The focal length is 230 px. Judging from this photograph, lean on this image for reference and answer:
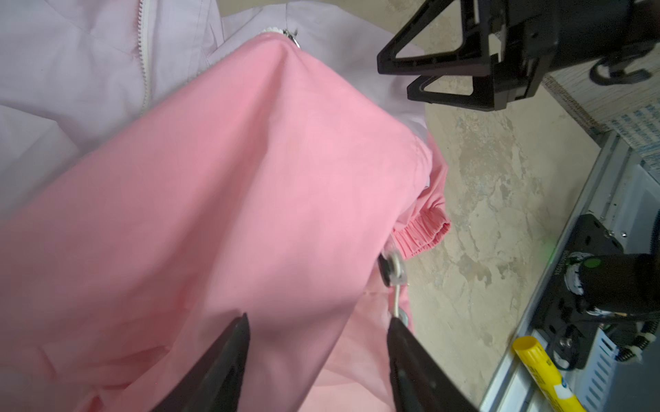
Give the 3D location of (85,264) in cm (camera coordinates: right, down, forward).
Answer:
(-12.7, 3.3, 12.6)

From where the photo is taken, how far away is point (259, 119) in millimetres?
128

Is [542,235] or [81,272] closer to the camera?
[81,272]

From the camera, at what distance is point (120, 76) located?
21.1 cm

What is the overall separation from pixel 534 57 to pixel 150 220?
239mm

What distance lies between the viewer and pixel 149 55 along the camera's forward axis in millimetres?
211

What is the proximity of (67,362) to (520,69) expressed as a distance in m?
0.332

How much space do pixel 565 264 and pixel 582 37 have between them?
0.987 ft

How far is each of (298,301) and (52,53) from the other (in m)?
0.262

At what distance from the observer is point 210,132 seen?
0.130m

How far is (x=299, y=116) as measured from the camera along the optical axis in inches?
4.68

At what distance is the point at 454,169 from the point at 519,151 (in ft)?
0.448

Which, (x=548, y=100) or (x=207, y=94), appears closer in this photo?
(x=207, y=94)

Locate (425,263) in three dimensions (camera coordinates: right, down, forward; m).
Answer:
(0.126, 0.069, 0.268)

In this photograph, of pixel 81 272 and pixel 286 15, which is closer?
pixel 81 272

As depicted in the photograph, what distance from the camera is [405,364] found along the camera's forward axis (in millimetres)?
76

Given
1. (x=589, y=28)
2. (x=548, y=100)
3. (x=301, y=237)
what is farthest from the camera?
(x=548, y=100)

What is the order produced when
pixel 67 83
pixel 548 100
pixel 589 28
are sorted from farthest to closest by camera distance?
pixel 548 100 > pixel 67 83 > pixel 589 28

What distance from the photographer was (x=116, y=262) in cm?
13.2

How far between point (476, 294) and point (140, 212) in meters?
0.340

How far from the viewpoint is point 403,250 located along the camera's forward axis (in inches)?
9.80

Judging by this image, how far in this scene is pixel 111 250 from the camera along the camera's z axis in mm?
130

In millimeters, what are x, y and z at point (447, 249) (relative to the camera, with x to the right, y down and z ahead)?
(160, 57, 283)
